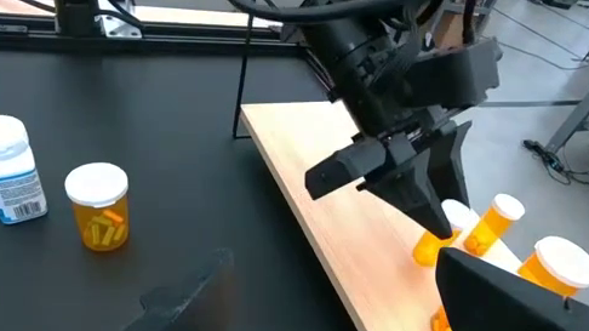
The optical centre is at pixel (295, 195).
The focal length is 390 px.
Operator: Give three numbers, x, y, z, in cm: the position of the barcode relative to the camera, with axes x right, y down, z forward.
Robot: [-23.4, 1.2, 33.7]
